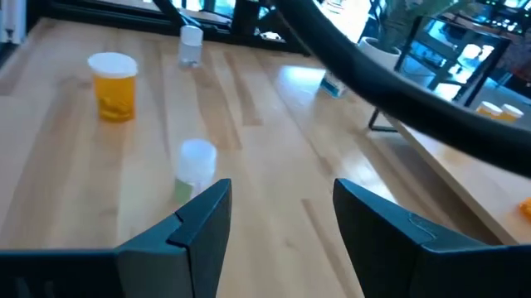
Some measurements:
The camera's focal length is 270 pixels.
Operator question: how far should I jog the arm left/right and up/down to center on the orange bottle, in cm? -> left: 17.6 cm / up: 2.0 cm
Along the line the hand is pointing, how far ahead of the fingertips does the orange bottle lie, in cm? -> 20.1 cm
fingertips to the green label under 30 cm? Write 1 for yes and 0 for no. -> 1
